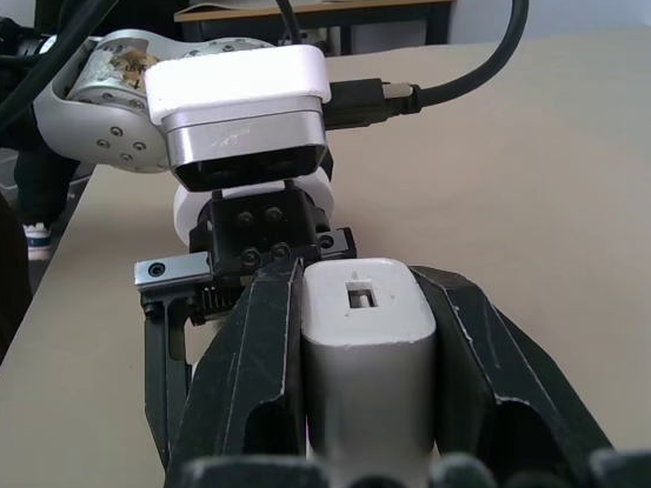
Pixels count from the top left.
(1) Give me the difference in range between the spot at pixel (4, 44) and the spot at pixel (319, 319), the first being farther. (in metres) Round it.
Solution: 0.12
(2) How far away does the white charger at (366, 354) sit from the point where this was shot in metres? Round it.
Solution: 0.07
(3) Which one is more in the foreground, the spot at pixel (424, 465) or the spot at pixel (77, 242)?
Solution: spot at pixel (424, 465)
(4) From the camera, how far is the spot at pixel (411, 334) in metres? Round it.
Solution: 0.07
(5) Note to self: check how much farther the spot at pixel (106, 159) is from the camera than the spot at pixel (354, 460). (in metres) Round it.
Solution: 0.13
(6) Let me check the distance from the white charger at (366, 354) to the spot at pixel (77, 242). (in metres) Round it.
Solution: 0.29
(7) Give me the direct distance from the spot at pixel (106, 159) to the spot at pixel (4, 44). (in metres) Round it.
Solution: 0.06
